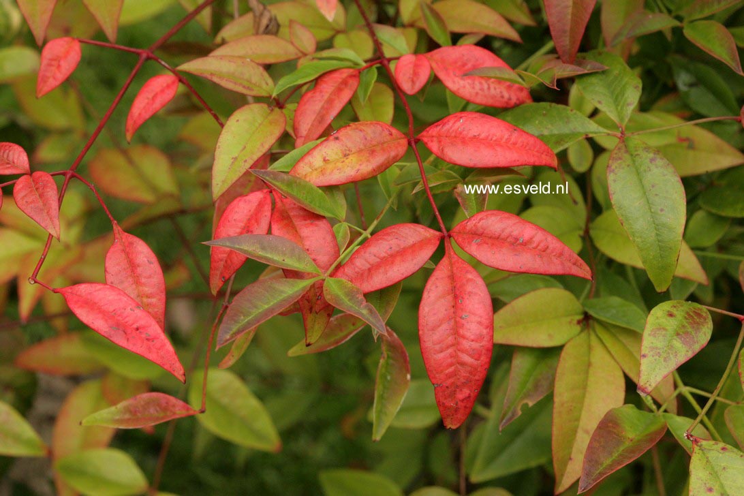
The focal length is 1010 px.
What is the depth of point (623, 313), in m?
0.371
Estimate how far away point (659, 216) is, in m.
0.338
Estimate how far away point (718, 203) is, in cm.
43.0
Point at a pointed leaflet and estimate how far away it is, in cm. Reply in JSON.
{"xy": [456, 336], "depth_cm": 31.2}
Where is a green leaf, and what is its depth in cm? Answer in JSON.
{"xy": [648, 206], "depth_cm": 34.1}
